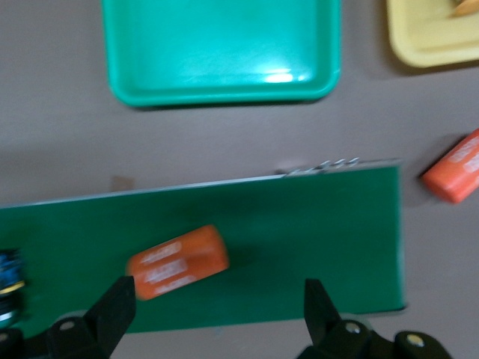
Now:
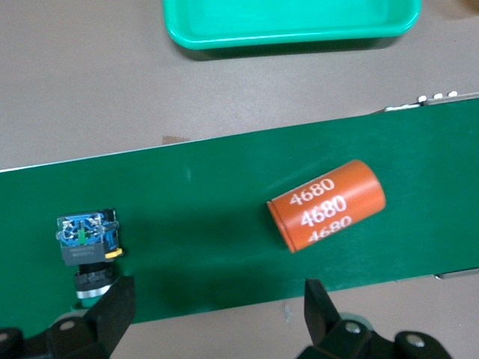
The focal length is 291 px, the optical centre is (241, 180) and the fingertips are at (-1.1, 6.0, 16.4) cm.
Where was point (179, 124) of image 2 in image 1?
[126, 166]
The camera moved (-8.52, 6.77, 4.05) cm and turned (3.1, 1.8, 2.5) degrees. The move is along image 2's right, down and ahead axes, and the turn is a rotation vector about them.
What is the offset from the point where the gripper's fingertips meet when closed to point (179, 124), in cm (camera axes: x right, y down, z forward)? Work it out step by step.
Same point in image 1: (126, 166)
Lens distortion: small
Without the rotation = (126, 166) rotated by (-3.1, -1.8, -2.5) degrees = (115, 187)
Disparity in x = 115 - 179 = -64 px
Pixels from centre = 115 - 241 = -126 px
Depth = (focal length × move right - pixels from centre × move ahead) / disparity = (291 × (-8.52) - (-126) × 4.05) / (-64) = (-2479.32 - (-510.3)) / (-64) = -1969.02 / (-64) = 30.8 cm
Right of the camera = (x - centre x) × depth / focal length = (179 - 241) × 30.8 / 291 = -6.6 cm
Down from the camera = (y - centre y) × depth / focal length = (124 - 180) × 30.8 / 291 = -5.9 cm
Offset = (right, down, depth) - fingertips = (-6.6, -5.9, 30.8) - (-1.1, 6.0, 16.4) = (-5.5, -11.9, 14.4) cm
Would closing now pinch that exact spot? no
